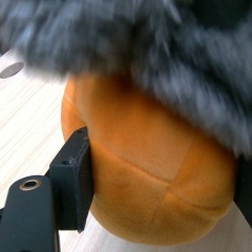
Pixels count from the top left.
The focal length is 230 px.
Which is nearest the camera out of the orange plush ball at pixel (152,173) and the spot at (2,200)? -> orange plush ball at pixel (152,173)
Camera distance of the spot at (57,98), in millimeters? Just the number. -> 325
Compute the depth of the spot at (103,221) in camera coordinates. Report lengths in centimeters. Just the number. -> 9.2
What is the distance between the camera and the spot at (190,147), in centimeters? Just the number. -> 7.2
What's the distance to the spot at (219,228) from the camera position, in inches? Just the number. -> 6.1
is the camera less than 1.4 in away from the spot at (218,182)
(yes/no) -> no
